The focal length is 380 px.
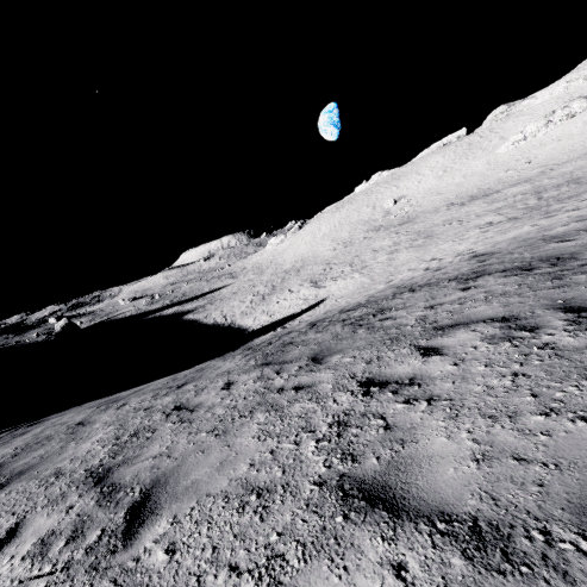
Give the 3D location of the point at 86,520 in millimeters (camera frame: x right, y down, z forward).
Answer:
(-2273, 2498, 4039)

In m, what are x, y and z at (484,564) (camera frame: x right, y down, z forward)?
(1.04, 1.49, 2.07)

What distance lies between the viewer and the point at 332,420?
14.5 ft

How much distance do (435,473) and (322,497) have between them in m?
0.92

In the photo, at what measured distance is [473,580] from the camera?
2011 mm

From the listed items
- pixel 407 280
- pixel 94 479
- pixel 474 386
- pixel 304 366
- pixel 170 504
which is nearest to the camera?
pixel 170 504

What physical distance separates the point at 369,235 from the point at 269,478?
59995 mm

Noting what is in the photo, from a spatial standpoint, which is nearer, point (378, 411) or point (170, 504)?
point (170, 504)

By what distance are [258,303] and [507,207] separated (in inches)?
1187

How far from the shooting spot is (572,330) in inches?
179

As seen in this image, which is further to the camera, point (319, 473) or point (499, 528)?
point (319, 473)

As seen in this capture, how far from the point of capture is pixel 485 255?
14029 mm

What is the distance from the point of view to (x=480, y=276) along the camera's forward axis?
31.7 feet

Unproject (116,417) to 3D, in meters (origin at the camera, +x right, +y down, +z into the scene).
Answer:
(-4.13, 2.89, 8.66)

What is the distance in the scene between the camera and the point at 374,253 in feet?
152

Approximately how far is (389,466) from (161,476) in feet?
9.26

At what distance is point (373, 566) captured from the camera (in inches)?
90.1

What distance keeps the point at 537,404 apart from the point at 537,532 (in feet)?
4.81

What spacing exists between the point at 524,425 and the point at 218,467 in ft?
10.1

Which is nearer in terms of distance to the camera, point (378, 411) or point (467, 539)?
point (467, 539)

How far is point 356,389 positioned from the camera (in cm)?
505

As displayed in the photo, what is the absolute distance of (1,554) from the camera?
3.99 meters

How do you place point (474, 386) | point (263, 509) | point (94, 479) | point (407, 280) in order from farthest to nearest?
point (407, 280), point (94, 479), point (474, 386), point (263, 509)
